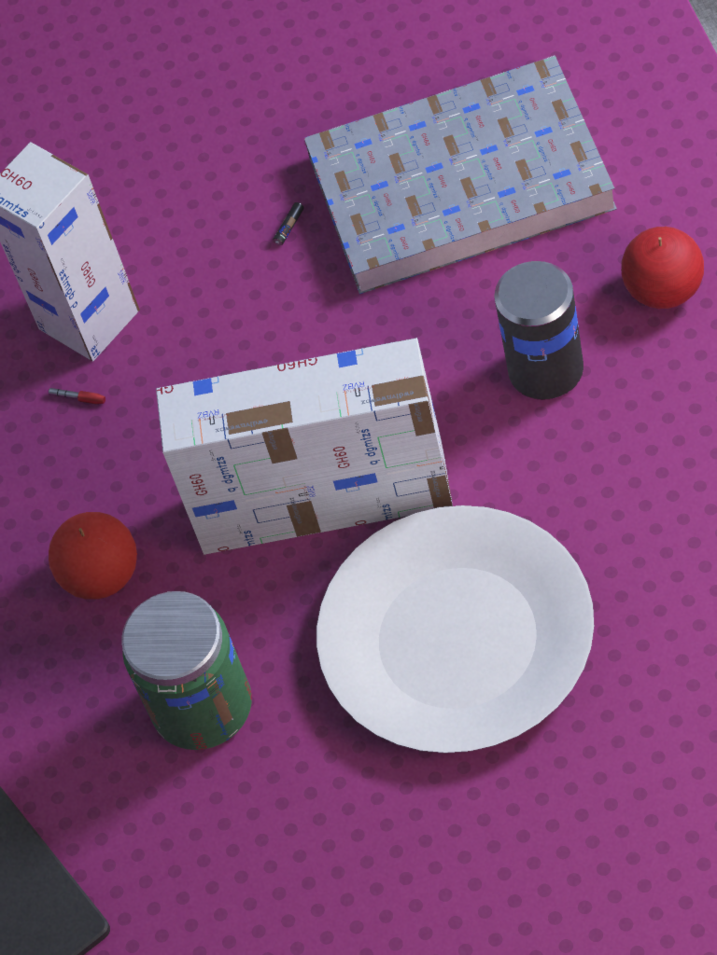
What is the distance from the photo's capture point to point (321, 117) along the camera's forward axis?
252.3cm

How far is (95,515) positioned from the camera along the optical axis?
225.5 cm

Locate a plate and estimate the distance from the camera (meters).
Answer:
[455,629], 2.213 meters

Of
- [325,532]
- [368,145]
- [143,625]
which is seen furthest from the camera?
[368,145]

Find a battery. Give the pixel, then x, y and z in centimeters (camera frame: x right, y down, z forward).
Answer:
(288, 224), at (-6.5, -23.2, 245.0)

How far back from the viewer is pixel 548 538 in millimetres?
2222

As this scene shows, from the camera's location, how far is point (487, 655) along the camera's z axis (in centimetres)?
219.6

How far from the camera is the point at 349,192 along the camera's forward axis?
243.1 centimetres

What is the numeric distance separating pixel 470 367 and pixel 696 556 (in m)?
0.277

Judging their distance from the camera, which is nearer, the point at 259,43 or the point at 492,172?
the point at 492,172

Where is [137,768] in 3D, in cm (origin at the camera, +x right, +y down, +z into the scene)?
(-18.1, 23.9, 219.4)

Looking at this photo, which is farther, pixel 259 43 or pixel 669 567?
pixel 259 43

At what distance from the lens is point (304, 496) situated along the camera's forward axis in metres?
2.233

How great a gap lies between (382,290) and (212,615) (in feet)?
1.410

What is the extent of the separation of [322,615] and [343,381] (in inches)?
7.89

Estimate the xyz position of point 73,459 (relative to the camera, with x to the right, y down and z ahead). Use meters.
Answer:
(-0.252, -0.016, 2.363)

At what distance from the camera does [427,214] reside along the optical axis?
7.891ft

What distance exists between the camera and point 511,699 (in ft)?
7.111

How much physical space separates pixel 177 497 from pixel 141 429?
0.082 meters
